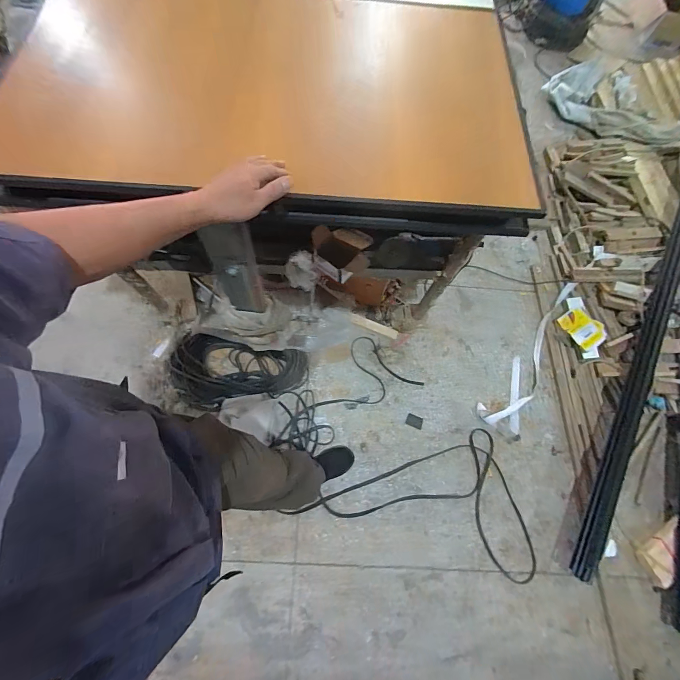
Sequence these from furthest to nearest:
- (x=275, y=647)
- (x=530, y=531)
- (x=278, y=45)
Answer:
1. (x=530, y=531)
2. (x=275, y=647)
3. (x=278, y=45)

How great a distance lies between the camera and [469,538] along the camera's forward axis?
50.79 inches

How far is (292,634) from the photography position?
3.780 ft

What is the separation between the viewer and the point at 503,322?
1587 mm

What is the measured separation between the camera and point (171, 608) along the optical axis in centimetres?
34.4

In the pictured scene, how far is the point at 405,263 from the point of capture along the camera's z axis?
1.053m

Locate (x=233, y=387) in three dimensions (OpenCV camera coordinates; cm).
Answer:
(-45.4, 20.1, 139.2)

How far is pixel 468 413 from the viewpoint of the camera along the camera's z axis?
4.712 ft

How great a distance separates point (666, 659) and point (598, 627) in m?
0.258

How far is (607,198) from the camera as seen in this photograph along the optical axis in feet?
5.800

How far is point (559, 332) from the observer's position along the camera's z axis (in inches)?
61.25

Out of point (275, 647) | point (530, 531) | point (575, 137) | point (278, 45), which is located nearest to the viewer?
point (278, 45)

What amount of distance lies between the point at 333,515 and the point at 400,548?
28.2cm

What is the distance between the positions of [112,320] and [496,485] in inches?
71.46

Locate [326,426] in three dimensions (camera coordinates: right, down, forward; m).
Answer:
(-0.057, 0.367, 1.385)

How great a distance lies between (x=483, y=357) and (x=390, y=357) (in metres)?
0.440

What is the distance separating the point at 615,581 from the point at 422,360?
1.110 m

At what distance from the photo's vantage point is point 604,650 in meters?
1.201

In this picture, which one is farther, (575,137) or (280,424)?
(575,137)

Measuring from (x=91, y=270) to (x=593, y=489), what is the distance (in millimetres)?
1778

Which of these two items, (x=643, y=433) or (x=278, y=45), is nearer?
(x=278, y=45)

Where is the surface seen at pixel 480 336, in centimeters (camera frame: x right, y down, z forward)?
(66.7, -1.6, 155.4)

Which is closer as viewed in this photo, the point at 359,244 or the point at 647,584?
the point at 359,244
